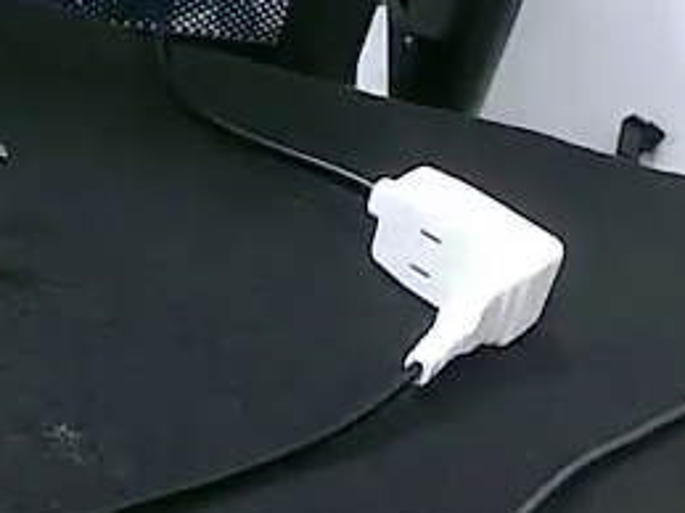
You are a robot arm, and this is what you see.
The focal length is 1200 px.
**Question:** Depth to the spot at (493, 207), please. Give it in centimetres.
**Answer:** 32.3 centimetres.

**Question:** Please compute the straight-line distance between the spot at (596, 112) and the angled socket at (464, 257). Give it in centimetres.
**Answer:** Looks like 145.4 centimetres.

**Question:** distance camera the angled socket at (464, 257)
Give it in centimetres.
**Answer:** 31.0 centimetres.

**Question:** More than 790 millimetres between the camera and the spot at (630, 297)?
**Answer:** No.

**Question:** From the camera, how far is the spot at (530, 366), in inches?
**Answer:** Close to 12.3 inches.

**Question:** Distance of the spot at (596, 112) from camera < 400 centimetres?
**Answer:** Yes.

